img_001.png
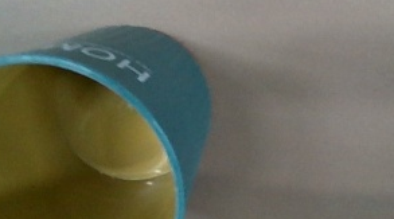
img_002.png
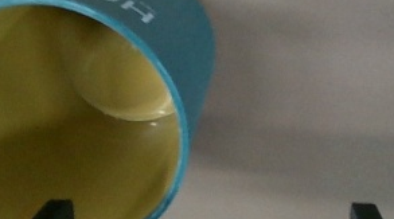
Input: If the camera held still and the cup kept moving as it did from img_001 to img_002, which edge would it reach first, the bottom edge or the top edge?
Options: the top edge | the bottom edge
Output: the top edge
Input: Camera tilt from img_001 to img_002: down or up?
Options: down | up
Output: down
